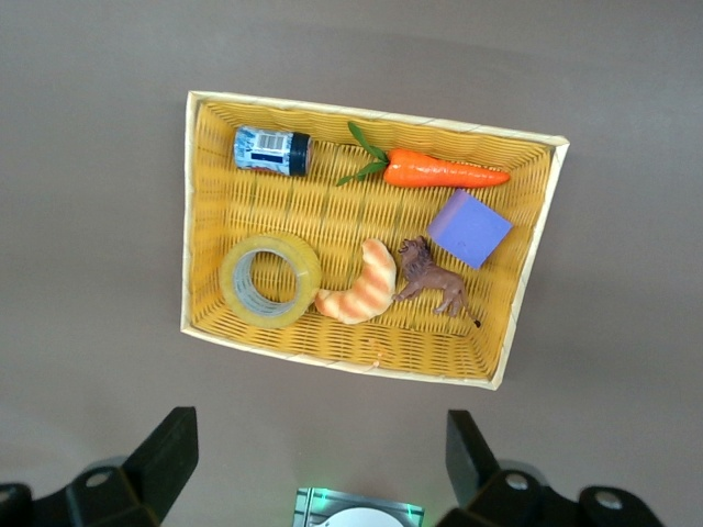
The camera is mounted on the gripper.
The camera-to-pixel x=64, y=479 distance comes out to 66.1 centimetres.
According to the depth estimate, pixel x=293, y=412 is 60.3 centimetres from the camera.
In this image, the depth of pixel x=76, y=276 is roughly 56.5 centimetres.
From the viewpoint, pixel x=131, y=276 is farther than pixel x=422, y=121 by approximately 13.7 centimetres.
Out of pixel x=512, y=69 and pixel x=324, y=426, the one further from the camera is pixel x=324, y=426.
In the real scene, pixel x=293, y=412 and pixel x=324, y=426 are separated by 4.9 centimetres, point to point.
